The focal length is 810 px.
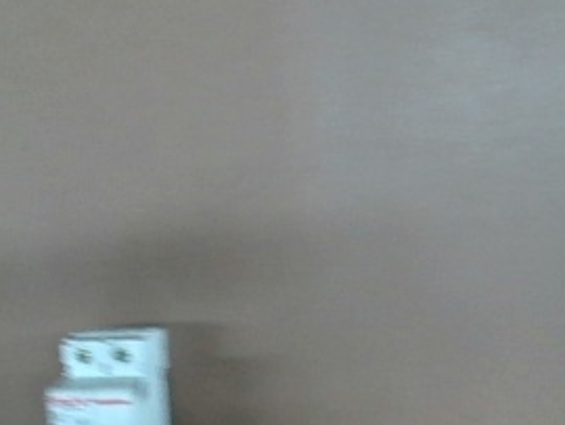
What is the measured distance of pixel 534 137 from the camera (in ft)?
1.263

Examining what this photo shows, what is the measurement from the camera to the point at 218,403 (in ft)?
1.328

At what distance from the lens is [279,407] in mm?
402

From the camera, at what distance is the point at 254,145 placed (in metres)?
0.396

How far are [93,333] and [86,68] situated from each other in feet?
0.414

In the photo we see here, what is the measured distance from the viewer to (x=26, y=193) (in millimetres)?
407

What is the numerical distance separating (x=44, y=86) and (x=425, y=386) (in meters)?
0.235

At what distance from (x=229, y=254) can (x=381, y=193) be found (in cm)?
8.0

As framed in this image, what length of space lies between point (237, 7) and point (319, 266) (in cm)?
12.7

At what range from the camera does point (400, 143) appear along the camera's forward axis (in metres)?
0.391

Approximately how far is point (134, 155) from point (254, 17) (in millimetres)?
86

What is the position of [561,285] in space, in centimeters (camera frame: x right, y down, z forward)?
(13.7, 3.6, 38.7)

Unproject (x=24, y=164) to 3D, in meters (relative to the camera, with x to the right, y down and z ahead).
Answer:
(-0.125, -0.022, 0.406)

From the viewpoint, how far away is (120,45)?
15.71 inches

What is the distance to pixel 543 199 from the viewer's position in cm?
38.6

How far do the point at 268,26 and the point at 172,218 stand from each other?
4.01 inches

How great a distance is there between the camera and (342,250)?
395 millimetres

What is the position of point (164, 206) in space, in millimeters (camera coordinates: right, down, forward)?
(-57, -2, 402)
